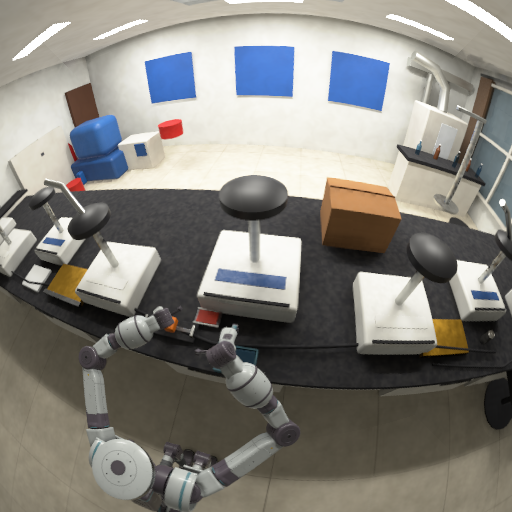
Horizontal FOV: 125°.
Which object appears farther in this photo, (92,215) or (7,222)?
(7,222)

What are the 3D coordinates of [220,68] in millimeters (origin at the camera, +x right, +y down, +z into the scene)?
(-769, -4063, 3922)

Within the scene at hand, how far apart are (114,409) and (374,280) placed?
8.179 ft

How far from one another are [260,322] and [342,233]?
0.898 meters

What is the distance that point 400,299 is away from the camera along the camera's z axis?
1219 mm

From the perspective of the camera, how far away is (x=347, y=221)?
5.233 feet

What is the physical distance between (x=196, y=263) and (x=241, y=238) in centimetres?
39.2

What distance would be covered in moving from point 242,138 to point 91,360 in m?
5.506

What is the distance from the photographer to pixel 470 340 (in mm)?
1158

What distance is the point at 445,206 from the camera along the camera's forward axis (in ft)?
7.264

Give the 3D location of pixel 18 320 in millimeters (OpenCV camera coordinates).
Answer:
(-3511, 953, 2101)

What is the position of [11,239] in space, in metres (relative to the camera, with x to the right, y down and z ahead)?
(-2.997, -0.202, 1.753)

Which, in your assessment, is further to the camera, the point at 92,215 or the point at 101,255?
the point at 101,255

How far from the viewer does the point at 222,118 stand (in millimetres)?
4856

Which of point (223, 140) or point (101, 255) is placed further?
point (223, 140)

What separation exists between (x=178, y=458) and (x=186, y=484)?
0.809 metres

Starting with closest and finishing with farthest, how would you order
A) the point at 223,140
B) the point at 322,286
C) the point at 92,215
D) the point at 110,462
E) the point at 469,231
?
the point at 110,462, the point at 92,215, the point at 322,286, the point at 469,231, the point at 223,140

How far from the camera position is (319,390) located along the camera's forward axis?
5.938 ft

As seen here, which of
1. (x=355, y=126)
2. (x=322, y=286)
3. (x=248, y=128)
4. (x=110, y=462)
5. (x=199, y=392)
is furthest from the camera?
(x=248, y=128)

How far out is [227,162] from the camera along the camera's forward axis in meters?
4.635

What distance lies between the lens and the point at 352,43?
3.039 meters

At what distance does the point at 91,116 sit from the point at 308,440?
25.787 feet

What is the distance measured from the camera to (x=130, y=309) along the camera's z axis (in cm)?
134.4
